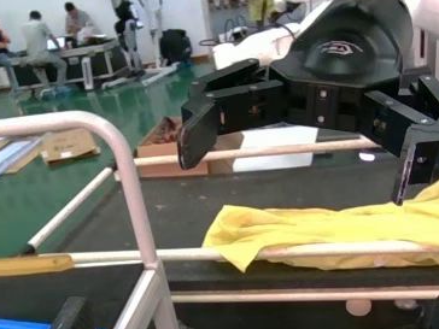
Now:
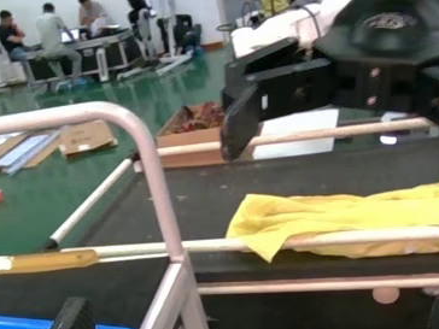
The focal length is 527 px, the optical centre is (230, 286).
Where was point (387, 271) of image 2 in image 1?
[358, 284]
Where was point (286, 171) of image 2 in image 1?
[264, 184]
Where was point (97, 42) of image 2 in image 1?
[82, 51]
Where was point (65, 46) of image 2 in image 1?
[51, 53]
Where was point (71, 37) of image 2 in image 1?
[57, 45]
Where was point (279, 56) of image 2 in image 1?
[238, 76]
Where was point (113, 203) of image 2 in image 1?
[93, 210]
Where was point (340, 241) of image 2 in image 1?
[313, 253]
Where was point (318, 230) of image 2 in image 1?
[292, 242]
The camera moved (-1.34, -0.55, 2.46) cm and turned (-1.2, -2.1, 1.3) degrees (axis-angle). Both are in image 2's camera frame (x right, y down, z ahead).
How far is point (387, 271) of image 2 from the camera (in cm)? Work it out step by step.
In image 1: (358, 284)
Lens distortion: small
Corrected for the turn = (358, 284) rotated by (1.2, 2.1, -1.3) degrees = (378, 270)
Shift in x = 378 − 387 = -9 px, too small to triangulate
Estimated depth ≈ 114.8 cm
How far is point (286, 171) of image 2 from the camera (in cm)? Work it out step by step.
In image 1: (264, 184)
Lens distortion: small
Corrected for the turn = (264, 184) rotated by (1.2, 2.1, -1.3) degrees = (281, 171)
Shift in x = 281 − 286 = -5 px, too small to triangulate
Estimated depth ≈ 165.7 cm
